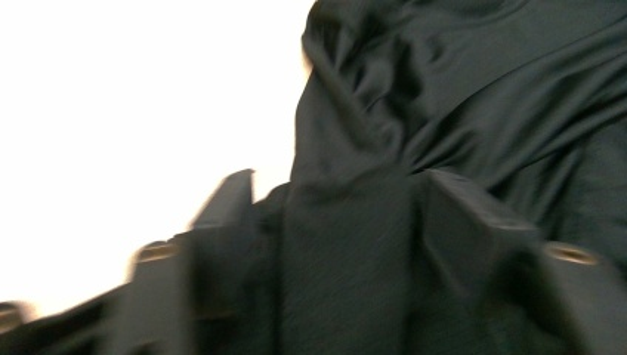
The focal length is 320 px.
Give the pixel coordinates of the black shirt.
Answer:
(459,95)

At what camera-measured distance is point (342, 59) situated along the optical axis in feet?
0.630

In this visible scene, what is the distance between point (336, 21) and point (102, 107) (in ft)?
0.481

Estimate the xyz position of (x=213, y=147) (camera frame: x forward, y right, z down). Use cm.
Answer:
(15.7, -4.9, -1.5)

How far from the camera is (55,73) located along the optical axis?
0.184 metres

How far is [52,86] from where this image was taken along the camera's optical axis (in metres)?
0.177

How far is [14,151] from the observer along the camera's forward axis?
15.3cm

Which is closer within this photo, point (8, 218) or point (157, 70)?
point (8, 218)

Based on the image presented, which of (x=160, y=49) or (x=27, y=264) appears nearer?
(x=27, y=264)

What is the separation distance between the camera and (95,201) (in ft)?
0.459

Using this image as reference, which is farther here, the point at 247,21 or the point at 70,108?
the point at 247,21

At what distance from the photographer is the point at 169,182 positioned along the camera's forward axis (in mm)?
146

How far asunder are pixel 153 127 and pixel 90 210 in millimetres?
49

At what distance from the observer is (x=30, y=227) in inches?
5.24

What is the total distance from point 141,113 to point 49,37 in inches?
3.98

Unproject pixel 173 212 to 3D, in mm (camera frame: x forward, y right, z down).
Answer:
(137, -60, 15)

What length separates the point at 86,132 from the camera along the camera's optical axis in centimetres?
16.0

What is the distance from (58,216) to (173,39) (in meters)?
0.125
